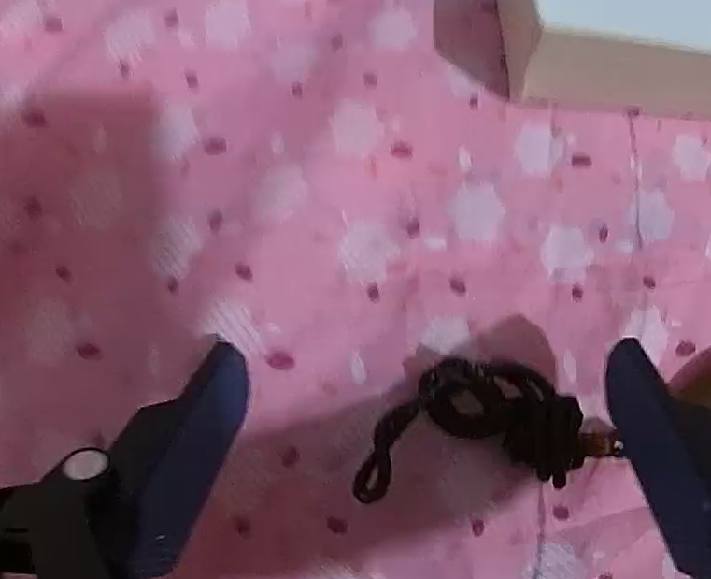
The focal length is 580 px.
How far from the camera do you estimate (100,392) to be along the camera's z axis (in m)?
0.129

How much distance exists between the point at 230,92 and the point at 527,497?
13.2 cm

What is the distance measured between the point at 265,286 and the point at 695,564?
108mm

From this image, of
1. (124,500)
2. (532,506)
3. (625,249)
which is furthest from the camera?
(625,249)

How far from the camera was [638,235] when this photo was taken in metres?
0.146

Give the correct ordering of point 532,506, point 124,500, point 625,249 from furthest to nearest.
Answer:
point 625,249, point 532,506, point 124,500

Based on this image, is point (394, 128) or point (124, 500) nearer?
point (124, 500)

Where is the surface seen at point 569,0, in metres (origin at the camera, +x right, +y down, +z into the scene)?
(0.073, -0.099, 0.171)

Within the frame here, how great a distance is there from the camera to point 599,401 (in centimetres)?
13.2

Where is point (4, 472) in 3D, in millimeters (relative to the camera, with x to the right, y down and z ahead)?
(-89, 49, 121)

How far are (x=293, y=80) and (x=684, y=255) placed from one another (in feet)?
0.402

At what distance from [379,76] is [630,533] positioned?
0.141 meters

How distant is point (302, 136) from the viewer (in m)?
0.151

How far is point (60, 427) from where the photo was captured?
126 mm

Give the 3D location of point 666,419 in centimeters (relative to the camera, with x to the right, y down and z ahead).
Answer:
(5.0, 2.3, 8.3)

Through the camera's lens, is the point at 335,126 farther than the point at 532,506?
Yes

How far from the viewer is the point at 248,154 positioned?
149mm

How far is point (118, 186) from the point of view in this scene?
5.68 inches

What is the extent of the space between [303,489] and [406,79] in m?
0.114

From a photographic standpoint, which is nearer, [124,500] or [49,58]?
[124,500]

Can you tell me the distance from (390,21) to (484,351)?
103 mm

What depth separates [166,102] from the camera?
0.151 metres

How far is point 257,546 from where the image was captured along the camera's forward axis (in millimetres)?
121
